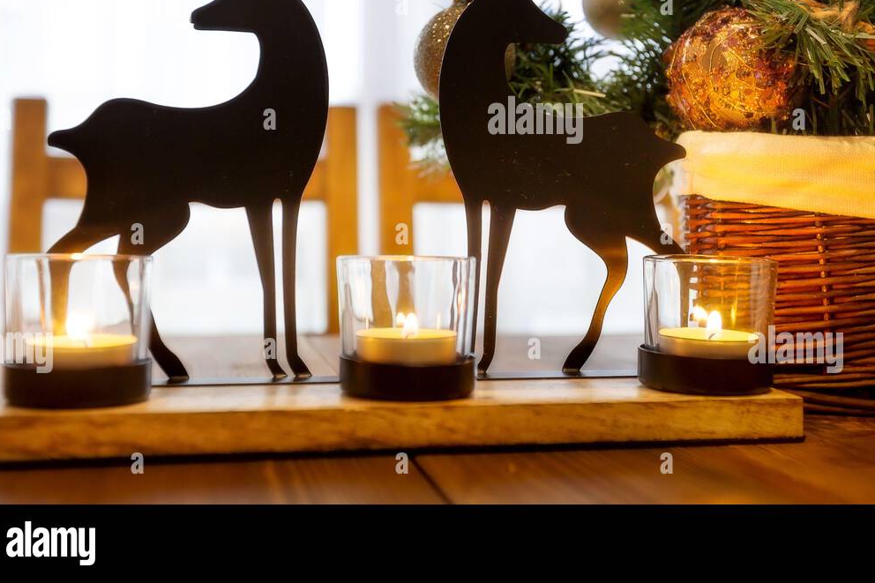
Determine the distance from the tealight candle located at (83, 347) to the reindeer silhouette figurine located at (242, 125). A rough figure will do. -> approximately 4 inches
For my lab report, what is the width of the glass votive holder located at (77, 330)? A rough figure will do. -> approximately 2 inches
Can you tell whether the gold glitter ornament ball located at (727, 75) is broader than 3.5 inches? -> nope
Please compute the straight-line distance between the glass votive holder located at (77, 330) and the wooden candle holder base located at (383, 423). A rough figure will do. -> approximately 4 inches
